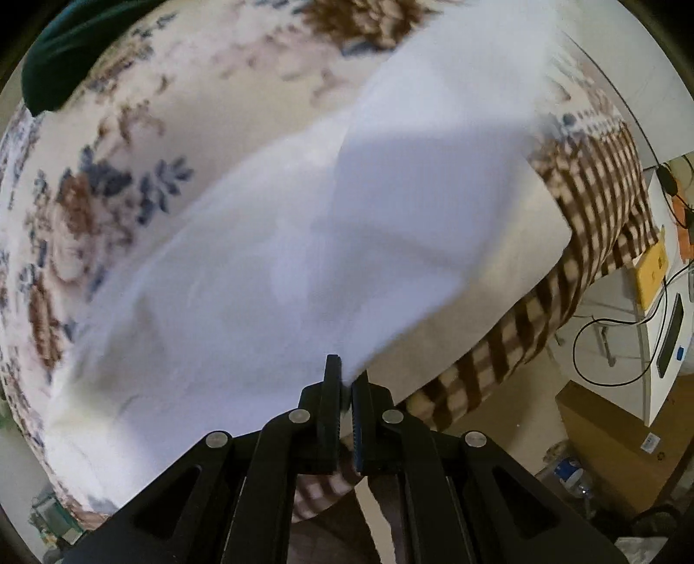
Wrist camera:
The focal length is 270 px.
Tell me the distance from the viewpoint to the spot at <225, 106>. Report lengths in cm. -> ~17 centimetres
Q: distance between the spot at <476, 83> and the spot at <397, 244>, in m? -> ~0.15 metres
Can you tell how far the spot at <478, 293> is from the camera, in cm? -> ~14 centimetres
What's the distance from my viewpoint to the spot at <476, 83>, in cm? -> ~14 centimetres
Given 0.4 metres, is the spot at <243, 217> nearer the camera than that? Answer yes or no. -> yes
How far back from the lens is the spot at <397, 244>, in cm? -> ~15 centimetres
